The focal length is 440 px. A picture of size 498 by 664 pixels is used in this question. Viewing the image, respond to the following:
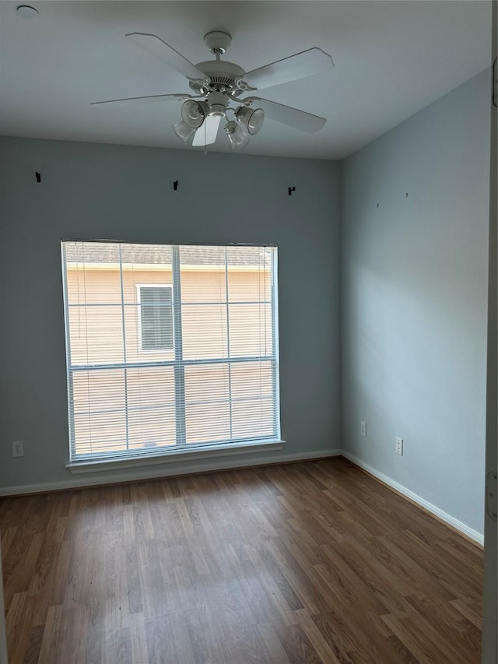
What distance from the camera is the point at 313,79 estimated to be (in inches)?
99.9

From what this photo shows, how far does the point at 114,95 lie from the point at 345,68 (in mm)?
1381

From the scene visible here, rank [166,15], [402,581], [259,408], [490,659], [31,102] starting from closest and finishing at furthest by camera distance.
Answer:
[490,659], [166,15], [402,581], [31,102], [259,408]

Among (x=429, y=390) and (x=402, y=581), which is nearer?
(x=402, y=581)

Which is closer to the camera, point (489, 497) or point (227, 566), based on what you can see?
point (489, 497)

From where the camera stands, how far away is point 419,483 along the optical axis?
317cm

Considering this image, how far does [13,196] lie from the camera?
335 centimetres

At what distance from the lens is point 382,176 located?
3.50 m

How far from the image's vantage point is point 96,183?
352 centimetres

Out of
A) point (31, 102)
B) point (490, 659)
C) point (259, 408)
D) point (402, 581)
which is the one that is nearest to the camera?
point (490, 659)

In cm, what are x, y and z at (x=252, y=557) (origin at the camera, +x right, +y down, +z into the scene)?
(2, 128, 253)

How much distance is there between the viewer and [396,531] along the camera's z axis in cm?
280

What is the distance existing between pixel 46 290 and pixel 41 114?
1243mm

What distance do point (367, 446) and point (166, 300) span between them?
2.12 m

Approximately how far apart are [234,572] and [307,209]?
299cm

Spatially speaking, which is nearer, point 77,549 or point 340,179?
point 77,549

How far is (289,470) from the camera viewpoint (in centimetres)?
388

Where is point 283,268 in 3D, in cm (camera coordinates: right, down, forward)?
(31, -57, 400)

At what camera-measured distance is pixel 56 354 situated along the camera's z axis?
138 inches

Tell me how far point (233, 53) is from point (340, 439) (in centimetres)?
329

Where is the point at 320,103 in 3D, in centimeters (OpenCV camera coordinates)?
(46, -146, 285)

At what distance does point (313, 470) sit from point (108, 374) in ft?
6.31

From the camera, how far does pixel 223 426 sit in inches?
155
